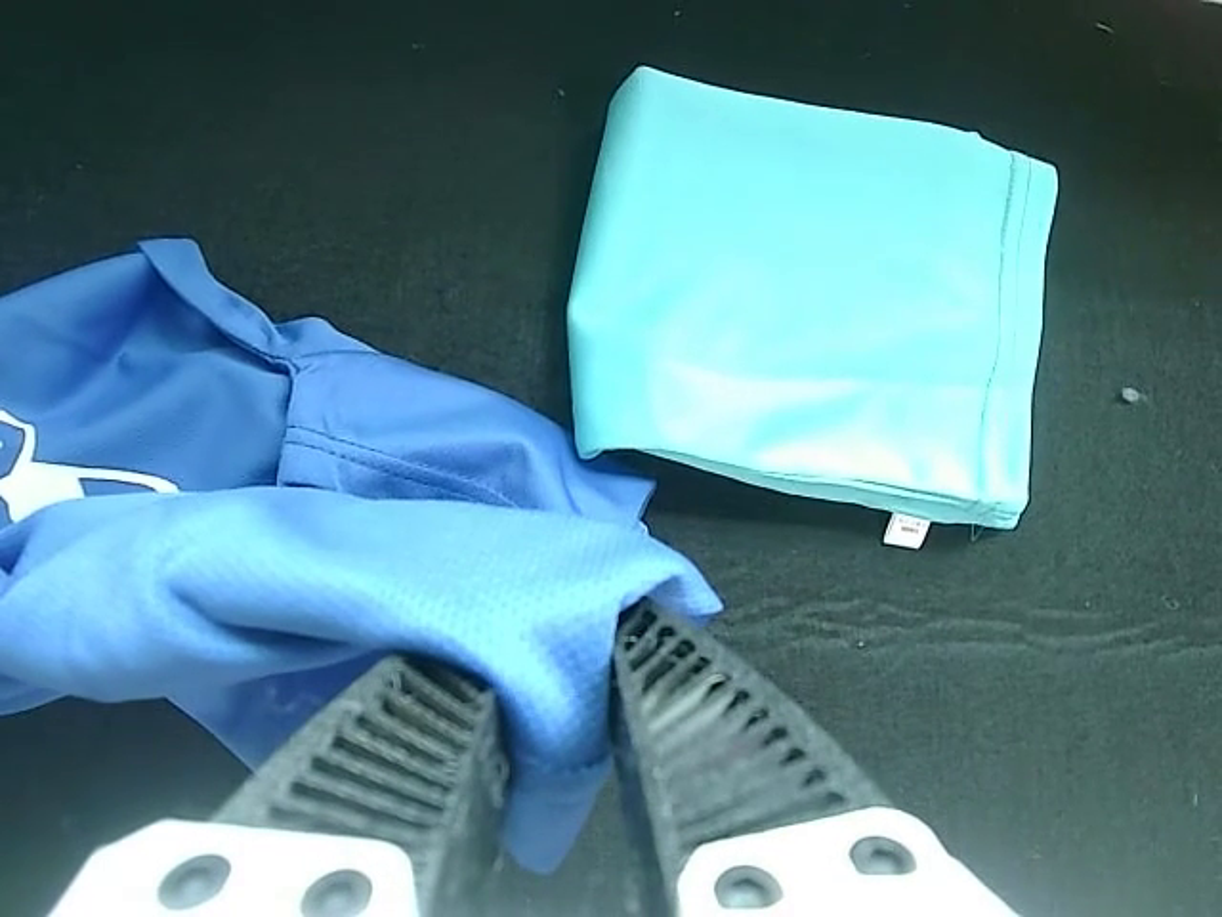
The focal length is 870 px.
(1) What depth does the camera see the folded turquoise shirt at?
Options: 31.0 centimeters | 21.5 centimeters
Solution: 31.0 centimeters
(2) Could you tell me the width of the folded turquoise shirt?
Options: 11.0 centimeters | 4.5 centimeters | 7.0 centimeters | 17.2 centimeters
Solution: 17.2 centimeters
